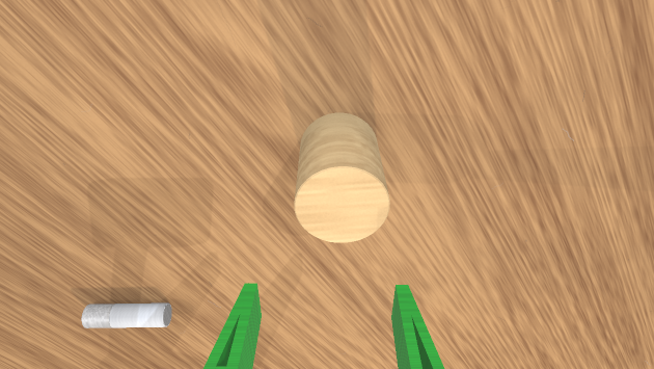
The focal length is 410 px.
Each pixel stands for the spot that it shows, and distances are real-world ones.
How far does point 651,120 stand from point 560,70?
55 mm

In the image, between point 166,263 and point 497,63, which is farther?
point 166,263

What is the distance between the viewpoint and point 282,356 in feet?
0.948

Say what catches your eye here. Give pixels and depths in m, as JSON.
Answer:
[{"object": "cylinder", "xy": [341, 180], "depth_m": 0.148}, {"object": "battery", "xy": [127, 315], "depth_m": 0.246}]

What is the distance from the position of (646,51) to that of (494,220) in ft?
0.328

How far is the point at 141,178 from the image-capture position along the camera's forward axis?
0.204m

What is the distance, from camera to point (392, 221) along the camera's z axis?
8.66 inches

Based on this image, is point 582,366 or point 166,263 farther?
point 582,366

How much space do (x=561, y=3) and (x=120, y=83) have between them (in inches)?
7.24

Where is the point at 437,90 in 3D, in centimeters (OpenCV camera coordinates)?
(4.9, -4.1, 17.8)

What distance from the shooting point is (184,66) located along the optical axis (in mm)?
172

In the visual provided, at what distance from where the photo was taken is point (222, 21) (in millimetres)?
162

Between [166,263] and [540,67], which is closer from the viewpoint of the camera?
[540,67]

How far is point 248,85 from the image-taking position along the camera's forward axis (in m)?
0.177

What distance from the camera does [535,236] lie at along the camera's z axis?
0.742 ft

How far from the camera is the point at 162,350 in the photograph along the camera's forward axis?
285 millimetres

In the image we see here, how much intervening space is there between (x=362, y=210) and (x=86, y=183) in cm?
14.5

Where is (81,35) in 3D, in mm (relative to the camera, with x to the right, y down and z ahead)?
(-100, -60, 165)
